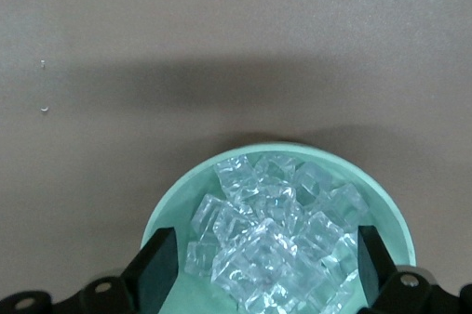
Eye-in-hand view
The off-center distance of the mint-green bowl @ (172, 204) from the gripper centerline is 4.7 centimetres left.
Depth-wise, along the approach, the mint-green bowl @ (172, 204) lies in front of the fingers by 1.4 centimetres.
